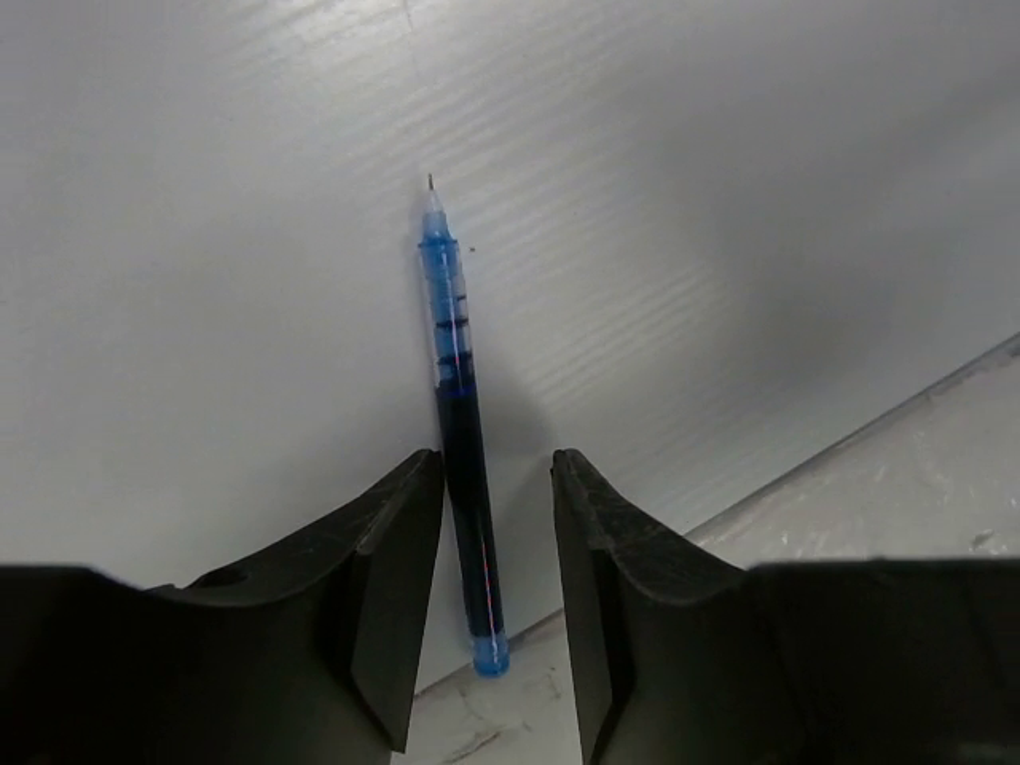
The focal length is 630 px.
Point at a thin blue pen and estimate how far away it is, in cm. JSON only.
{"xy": [440, 254], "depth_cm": 13.4}
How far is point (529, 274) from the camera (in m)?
0.14
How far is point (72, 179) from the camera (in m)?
0.12
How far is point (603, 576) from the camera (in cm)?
7.5
